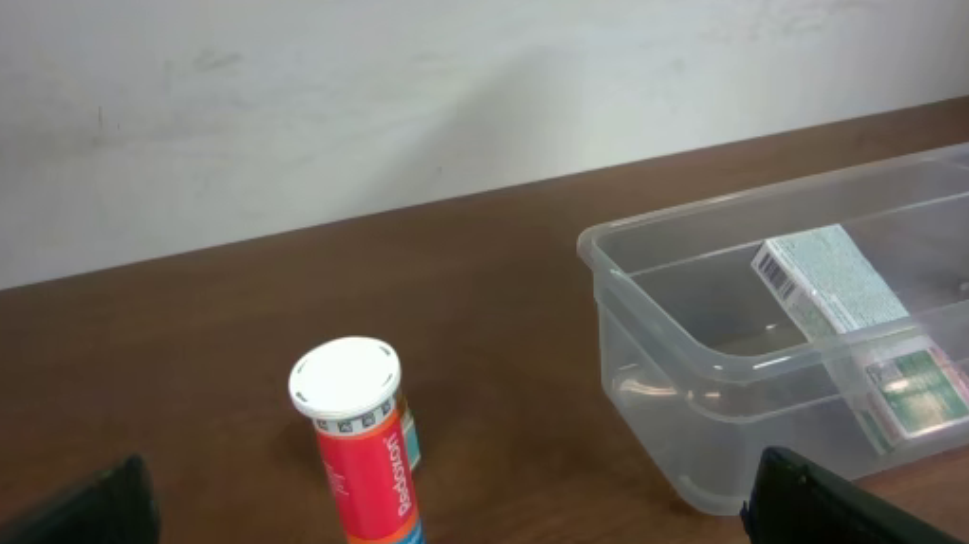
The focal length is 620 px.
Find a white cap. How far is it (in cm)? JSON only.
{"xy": [346, 376], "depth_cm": 18.3}
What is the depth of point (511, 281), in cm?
48.9
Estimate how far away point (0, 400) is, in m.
0.426
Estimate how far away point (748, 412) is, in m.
0.243
